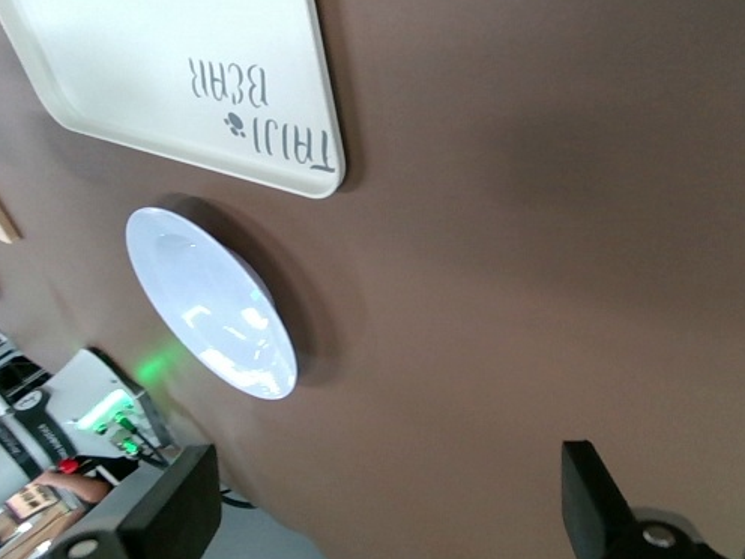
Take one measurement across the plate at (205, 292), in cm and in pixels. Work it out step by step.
Physical size ≈ 21.5 cm
Edge pixels: (129, 219), (294, 384)
Apparent size = √((294 − 129)² + (384 − 219)²) = 233 px
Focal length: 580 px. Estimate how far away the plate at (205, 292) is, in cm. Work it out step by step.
Depth = focal length × physical size ÷ apparent size = 580 × 21.5 ÷ 233 = 53.5 cm
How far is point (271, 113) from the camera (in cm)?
39.1
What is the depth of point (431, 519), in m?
0.598
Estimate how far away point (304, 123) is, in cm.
37.8
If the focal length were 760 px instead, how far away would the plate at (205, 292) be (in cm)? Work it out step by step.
Depth = focal length × physical size ÷ apparent size = 760 × 21.5 ÷ 233 = 70.1 cm
